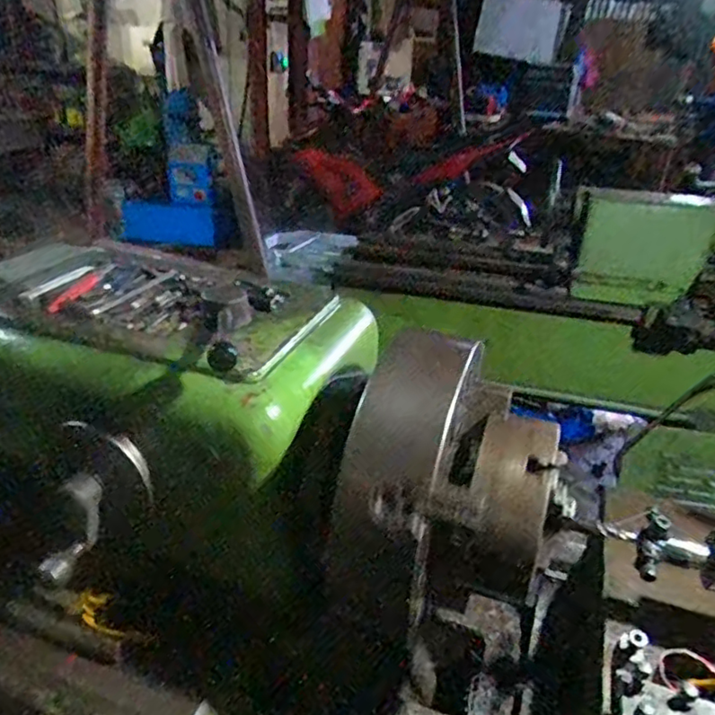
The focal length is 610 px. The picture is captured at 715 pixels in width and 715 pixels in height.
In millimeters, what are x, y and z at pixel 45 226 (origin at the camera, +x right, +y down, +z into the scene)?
(-1249, -523, 2460)

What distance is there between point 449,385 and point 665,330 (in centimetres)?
113.8

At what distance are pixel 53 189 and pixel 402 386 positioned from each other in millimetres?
2184

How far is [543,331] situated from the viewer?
186.5cm

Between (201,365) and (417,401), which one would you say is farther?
(417,401)

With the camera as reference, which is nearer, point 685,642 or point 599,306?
point 685,642

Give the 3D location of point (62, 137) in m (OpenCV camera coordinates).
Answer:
(-1.117, -0.832, 2.328)

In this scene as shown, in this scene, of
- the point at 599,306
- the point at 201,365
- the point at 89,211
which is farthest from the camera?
the point at 89,211

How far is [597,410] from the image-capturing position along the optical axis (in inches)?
82.14

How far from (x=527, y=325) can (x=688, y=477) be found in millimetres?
629

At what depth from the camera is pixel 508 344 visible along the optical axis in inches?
78.48

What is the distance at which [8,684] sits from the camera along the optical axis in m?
0.825

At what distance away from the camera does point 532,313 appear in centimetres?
183.5

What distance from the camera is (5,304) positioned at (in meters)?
0.863

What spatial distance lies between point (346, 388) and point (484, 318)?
4.015 feet

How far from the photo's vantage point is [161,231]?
8.293ft

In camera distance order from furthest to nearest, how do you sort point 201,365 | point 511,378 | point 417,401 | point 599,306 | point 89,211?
1. point 89,211
2. point 511,378
3. point 599,306
4. point 417,401
5. point 201,365

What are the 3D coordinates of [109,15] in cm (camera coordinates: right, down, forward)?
(-87.5, -120.5, 216.7)

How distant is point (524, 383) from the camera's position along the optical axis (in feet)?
6.765

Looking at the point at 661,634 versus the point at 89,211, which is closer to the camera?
the point at 661,634

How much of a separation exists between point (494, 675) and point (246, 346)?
25.54 inches

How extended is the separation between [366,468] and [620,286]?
3.454 feet

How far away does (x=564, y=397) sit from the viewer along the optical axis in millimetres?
2032
